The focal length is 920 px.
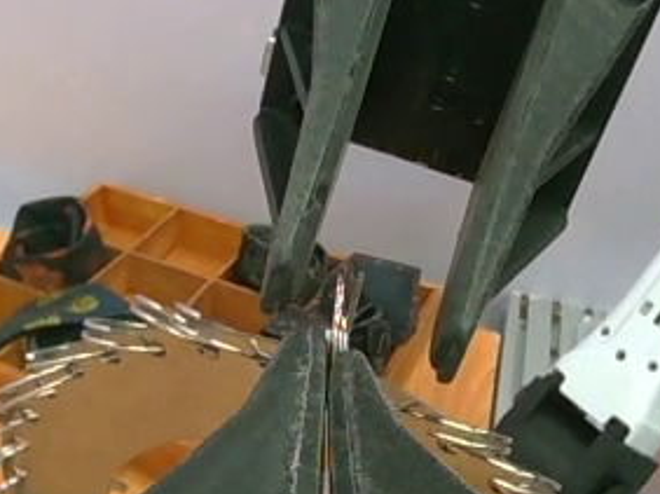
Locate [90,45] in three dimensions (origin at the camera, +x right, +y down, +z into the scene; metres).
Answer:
(-0.217, -0.182, 0.824)

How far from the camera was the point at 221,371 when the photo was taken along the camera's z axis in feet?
0.541

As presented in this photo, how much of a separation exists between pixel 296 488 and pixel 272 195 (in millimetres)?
112

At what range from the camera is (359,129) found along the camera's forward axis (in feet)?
0.735

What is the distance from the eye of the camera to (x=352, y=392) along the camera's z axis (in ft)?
0.382

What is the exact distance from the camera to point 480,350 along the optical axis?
79.6 cm

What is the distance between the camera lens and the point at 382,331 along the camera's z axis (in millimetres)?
694

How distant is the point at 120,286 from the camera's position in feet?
2.535

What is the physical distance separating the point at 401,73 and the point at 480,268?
0.237 ft

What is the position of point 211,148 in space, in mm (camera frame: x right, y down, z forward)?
(-110, -91, 850)

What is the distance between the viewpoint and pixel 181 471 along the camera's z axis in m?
0.091

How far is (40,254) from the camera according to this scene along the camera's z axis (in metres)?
0.750

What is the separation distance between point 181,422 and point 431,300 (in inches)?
24.01

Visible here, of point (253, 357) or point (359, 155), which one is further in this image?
point (359, 155)

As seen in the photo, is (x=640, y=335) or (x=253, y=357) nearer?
(x=253, y=357)

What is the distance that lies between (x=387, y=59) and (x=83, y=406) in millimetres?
102

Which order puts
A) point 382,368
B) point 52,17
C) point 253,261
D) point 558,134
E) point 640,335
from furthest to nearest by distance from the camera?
point 52,17 > point 253,261 > point 382,368 > point 640,335 > point 558,134

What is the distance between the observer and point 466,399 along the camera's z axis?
74.0 cm

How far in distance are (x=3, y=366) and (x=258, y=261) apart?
0.711ft

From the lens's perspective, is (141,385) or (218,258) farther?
(218,258)

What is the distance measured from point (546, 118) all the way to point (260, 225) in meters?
0.645

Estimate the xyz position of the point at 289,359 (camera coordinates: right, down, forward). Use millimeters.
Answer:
(-6, 16, 131)

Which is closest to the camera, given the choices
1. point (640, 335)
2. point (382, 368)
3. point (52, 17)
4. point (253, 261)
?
point (640, 335)
